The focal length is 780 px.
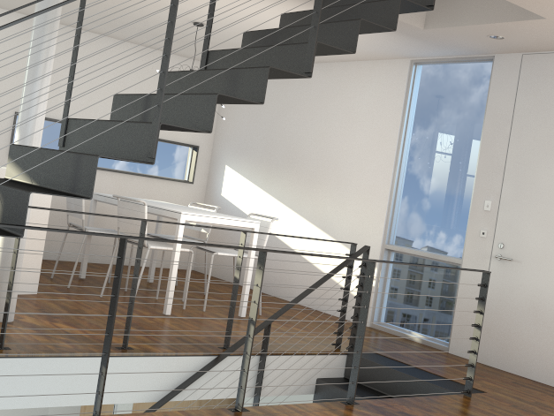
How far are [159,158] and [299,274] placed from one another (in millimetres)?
2042

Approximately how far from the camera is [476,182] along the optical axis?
18.9 ft

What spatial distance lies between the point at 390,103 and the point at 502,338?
2109 millimetres

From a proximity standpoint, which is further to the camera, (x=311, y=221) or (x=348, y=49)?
(x=311, y=221)

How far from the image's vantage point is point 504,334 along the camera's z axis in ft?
17.9

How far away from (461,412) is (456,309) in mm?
1792

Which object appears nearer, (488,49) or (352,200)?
(488,49)

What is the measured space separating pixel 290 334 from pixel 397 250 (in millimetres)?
1291

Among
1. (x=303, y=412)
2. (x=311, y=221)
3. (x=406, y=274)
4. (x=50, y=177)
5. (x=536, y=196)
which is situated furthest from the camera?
(x=311, y=221)

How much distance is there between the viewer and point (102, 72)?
746cm

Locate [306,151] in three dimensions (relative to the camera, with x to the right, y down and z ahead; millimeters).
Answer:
(266, -521, 7210)

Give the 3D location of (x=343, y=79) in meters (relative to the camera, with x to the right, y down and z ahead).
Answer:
(0.58, -1.14, 6.94)

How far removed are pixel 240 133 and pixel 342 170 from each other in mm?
1574

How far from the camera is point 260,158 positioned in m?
7.72

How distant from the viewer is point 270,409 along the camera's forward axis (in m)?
3.52

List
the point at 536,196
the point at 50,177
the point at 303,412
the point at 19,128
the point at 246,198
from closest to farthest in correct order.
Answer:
the point at 50,177
the point at 303,412
the point at 19,128
the point at 536,196
the point at 246,198

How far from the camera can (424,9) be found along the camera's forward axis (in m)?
3.98

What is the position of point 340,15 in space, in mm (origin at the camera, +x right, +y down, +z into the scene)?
(336, -1020, 4144)

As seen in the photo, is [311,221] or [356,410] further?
[311,221]

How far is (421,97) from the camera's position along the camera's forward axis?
6.33 meters

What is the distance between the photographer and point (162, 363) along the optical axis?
4285mm

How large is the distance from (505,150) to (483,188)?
31 centimetres

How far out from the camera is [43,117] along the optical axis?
4403 mm
